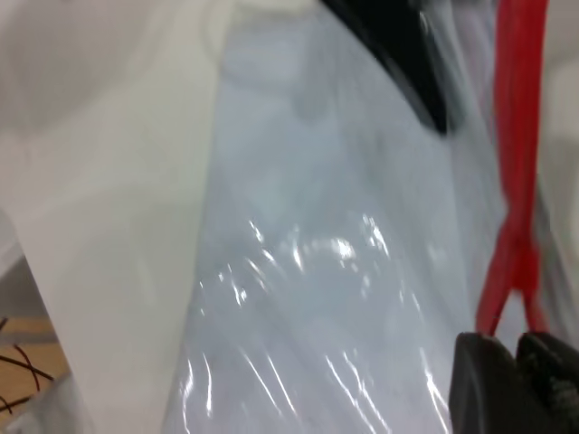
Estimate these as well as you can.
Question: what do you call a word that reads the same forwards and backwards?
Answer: it's called a palindrome.

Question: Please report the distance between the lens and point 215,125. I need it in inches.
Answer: Point 215,125 sits 12.5 inches from the camera.

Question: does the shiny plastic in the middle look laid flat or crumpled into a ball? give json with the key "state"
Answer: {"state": "laid flat"}

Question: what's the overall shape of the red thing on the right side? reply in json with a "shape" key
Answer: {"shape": "long thin strip that forks at the lower end"}

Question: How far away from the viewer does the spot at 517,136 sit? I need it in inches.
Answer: The picture puts the spot at 517,136 at a depth of 9.5 inches.

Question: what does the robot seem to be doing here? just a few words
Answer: handling a plastic bag

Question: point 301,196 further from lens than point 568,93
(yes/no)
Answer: Yes

